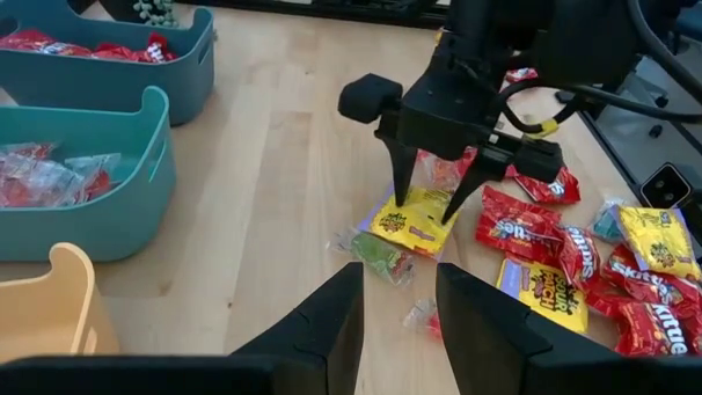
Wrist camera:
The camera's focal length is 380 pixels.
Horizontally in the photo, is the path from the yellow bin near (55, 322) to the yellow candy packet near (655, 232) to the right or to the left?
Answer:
right
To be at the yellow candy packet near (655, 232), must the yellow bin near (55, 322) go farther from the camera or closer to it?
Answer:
farther
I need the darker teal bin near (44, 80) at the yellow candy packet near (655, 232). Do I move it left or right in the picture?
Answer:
right
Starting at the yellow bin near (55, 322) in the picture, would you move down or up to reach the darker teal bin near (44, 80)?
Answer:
up
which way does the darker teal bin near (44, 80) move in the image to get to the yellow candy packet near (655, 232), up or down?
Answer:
down
